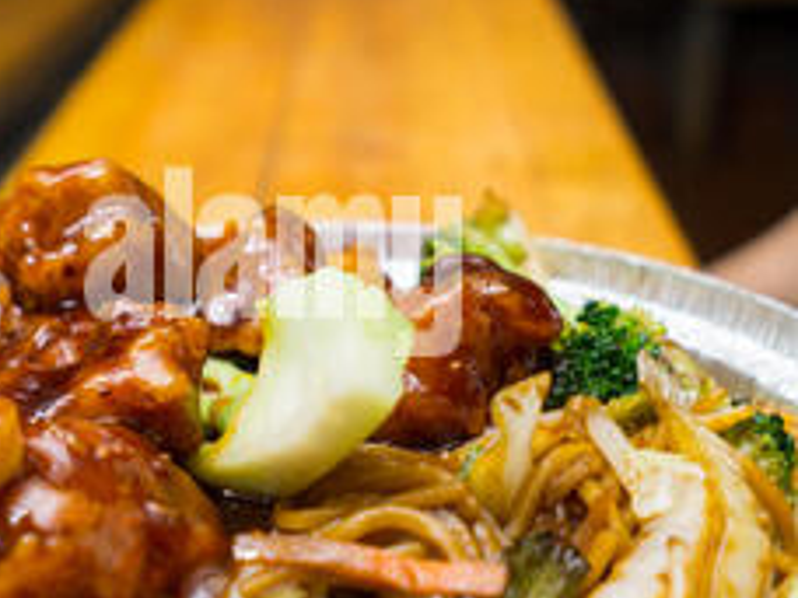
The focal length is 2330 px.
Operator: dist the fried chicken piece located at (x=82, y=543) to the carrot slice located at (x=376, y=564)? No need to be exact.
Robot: around 2 in
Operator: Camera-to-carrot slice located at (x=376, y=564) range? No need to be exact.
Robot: around 17 in
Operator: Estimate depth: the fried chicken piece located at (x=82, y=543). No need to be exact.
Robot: around 17 in
